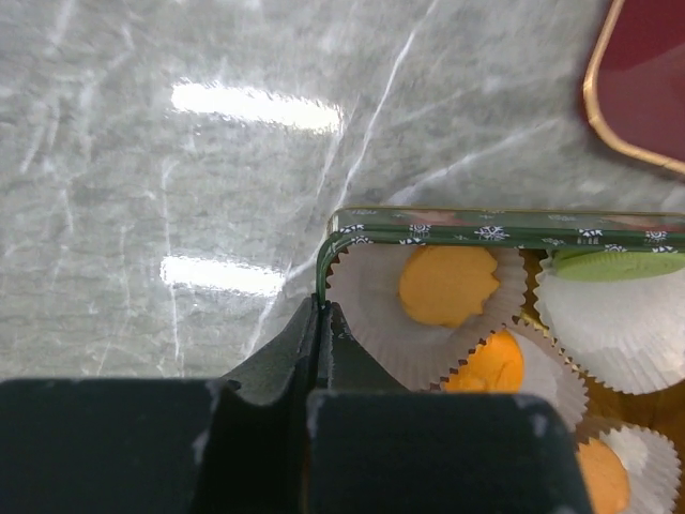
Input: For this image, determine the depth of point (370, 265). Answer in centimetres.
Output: 17.1 cm
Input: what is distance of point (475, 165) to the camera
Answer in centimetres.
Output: 19.6 cm
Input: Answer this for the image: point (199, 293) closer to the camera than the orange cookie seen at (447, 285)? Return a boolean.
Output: False
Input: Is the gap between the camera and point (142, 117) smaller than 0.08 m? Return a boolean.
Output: False
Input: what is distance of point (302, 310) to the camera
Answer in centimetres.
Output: 13.1 cm
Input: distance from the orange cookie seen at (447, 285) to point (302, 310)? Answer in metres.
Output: 0.068 m
